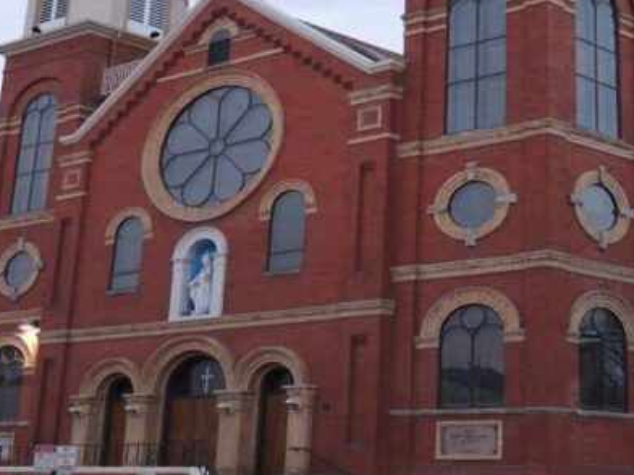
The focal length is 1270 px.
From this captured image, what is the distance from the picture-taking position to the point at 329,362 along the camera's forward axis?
27.7 m

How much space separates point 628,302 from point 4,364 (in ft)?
59.1

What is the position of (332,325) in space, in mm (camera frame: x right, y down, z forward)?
(346, 1906, 27880)

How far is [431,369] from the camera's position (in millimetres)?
26158

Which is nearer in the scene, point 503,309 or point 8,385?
point 503,309

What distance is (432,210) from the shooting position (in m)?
27.0

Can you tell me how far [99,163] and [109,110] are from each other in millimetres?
1467

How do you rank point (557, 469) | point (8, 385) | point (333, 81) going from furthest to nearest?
point (8, 385), point (333, 81), point (557, 469)

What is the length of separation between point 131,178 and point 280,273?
20.8ft

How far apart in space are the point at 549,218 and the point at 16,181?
1876cm

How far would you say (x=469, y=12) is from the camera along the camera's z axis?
28.1 meters

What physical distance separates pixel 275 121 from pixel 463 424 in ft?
30.5

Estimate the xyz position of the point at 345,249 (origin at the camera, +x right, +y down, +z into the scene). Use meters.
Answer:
(0.63, 0.26, 28.00)

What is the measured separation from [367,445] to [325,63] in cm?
907

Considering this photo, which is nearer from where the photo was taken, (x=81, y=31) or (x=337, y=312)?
(x=337, y=312)

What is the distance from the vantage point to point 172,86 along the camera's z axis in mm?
33457

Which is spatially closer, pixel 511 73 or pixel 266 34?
pixel 511 73

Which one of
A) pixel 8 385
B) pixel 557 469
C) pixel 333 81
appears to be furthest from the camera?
pixel 8 385

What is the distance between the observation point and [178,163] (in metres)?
33.0

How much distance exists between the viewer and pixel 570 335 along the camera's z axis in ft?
81.3

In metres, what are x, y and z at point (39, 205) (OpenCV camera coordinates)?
(-7.89, -0.93, 37.05)

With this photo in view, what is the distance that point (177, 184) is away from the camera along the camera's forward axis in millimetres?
32730

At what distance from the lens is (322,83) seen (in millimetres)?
29860
